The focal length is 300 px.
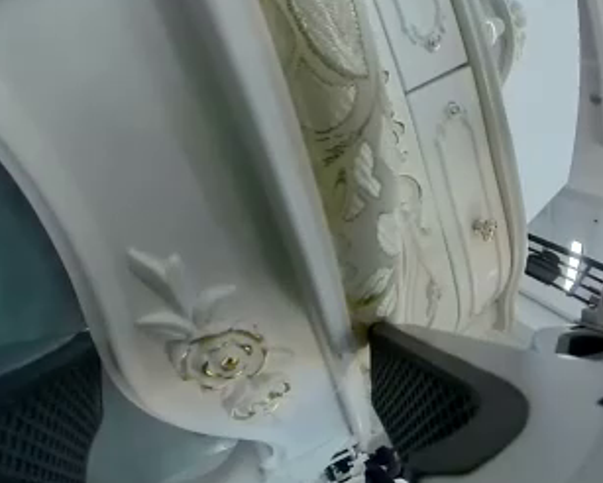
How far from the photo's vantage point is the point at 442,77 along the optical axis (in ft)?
0.952

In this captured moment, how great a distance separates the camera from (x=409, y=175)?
1.022ft

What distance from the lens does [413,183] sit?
31.7 cm

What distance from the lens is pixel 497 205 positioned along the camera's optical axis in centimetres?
37.1

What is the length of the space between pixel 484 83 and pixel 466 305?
28.9 cm

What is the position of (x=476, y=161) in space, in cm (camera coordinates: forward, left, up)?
(34.0, -21.4, 8.8)

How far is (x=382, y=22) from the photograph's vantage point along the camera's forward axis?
24.2 centimetres

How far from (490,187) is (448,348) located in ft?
1.182

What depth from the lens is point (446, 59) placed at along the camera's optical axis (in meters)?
0.285

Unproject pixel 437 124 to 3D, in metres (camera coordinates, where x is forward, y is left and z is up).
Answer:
(0.305, -0.151, 0.121)

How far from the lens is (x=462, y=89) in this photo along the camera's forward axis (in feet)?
1.000

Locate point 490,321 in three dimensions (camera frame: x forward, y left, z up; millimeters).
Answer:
(505, -332, -144)

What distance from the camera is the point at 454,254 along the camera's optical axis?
0.367m

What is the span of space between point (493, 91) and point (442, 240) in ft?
0.637

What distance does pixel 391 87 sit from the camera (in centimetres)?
27.0
